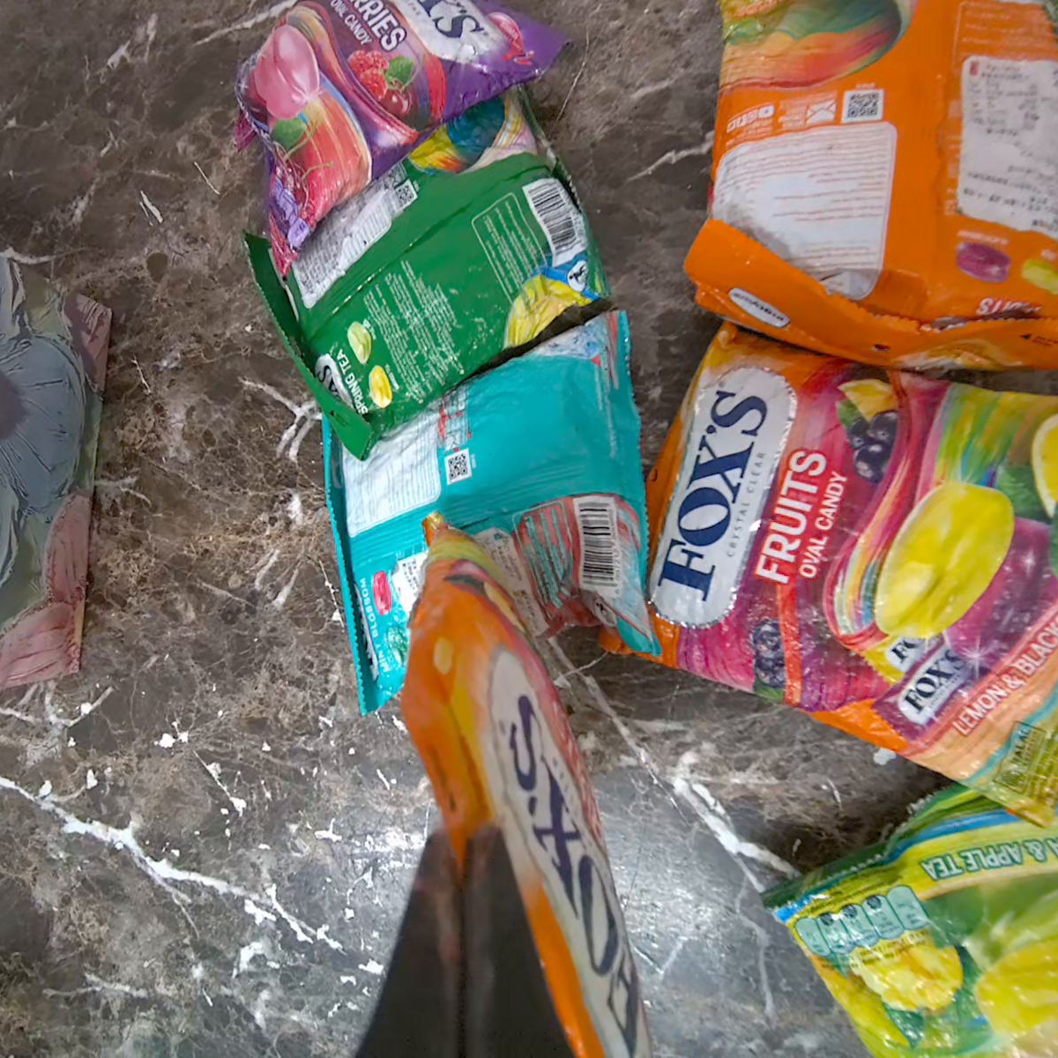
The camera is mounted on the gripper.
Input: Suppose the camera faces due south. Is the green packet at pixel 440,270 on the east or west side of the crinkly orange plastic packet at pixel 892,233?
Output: east
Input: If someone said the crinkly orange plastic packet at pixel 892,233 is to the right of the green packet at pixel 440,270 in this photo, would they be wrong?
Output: no
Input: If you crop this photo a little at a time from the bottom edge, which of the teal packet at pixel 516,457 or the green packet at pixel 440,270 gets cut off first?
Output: the teal packet
